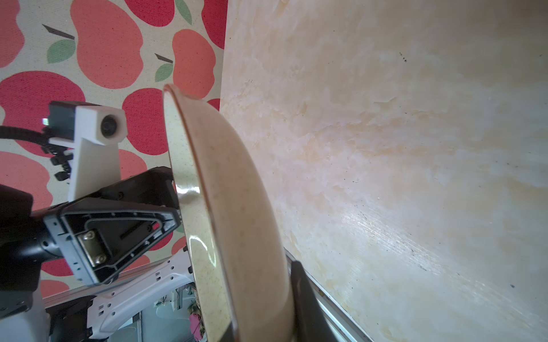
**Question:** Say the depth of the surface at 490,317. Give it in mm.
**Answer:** 183

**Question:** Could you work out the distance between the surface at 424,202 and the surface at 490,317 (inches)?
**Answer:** 4.3

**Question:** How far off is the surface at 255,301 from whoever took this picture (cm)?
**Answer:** 5.5

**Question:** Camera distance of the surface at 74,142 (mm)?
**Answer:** 169

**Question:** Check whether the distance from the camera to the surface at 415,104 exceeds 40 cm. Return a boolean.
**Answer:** False

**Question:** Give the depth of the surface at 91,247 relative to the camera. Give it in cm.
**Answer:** 15.4

